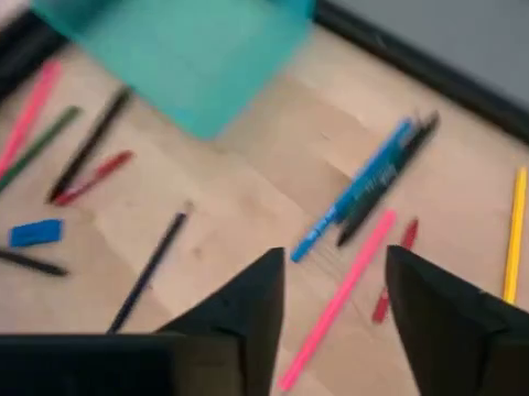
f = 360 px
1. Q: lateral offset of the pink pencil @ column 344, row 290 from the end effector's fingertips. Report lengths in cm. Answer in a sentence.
To line the gripper up with the pink pencil @ column 344, row 290, it needs to move 2.4 cm to the right.
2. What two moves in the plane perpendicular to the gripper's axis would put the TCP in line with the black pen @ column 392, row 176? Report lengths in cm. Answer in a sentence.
The sideways and vertical offset from the gripper's axis to the black pen @ column 392, row 176 is 6.7 cm to the right and 3.2 cm down.
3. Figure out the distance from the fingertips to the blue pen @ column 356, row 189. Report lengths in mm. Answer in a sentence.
Measured from the fingertips, the blue pen @ column 356, row 189 is 199 mm away.
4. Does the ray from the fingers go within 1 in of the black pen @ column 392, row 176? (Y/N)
N
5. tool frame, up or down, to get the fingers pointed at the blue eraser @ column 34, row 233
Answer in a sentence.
To aim directly at the blue eraser @ column 34, row 233, the end effector must shift, in its own frame, down.
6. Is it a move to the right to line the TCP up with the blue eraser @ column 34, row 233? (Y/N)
N
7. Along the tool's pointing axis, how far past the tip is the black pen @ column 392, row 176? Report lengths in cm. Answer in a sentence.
The forward distance from the fingertips along the tool axis to the black pen @ column 392, row 176 is 19.6 cm.
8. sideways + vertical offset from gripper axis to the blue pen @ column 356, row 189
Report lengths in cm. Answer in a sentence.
The alignment correction needed for the blue pen @ column 356, row 189 in the end effector's frame is 3.6 cm to the right and 4.3 cm down.
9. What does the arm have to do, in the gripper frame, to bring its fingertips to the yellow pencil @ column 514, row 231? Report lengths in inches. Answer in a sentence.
The TCP reaches the yellow pencil @ column 514, row 231 after a tool-frame translation of 6.0 in to the right, 2.5 in down and 6.0 in forward.
